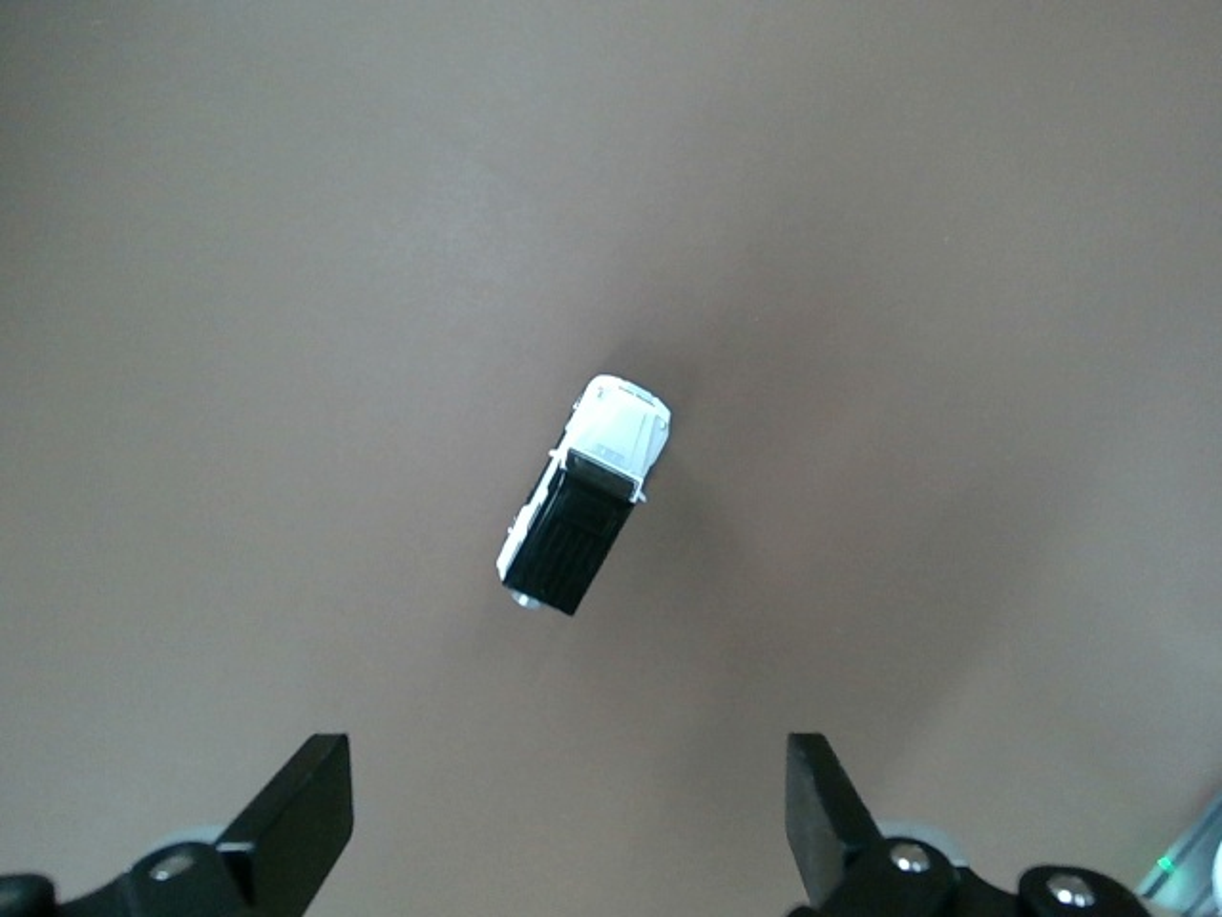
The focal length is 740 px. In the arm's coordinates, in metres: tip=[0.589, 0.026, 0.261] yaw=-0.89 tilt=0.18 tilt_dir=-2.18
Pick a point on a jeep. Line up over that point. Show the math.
Jeep: pixel (583, 503)
Going straight down, the gripper lands at: (574, 477)
Offset right in the picture ≈ 0.004 m
Offset up in the picture ≈ -0.014 m
Picture right, in the arm's axes = (cos(yaw), sin(yaw)) = (cos(-0.89), sin(-0.89)) = (0.629, -0.777)
Picture up, in the arm's axes = (-sin(yaw), cos(yaw)) = (0.777, 0.629)
Move = offset right × picture right + offset up × picture up = 0.004 × (0.629, -0.777) + (-0.014) × (0.777, 0.629) = (-0.008, -0.012) m
Goal = tip + move = (0.589, 0.026) + (-0.008, -0.012) = (0.581, 0.014) m
Distance to move = √((-0.008)² + (-0.012)²) = 0.014 m
Lined up already (within 0.02 m)? 0.014 < 0.02, so yes
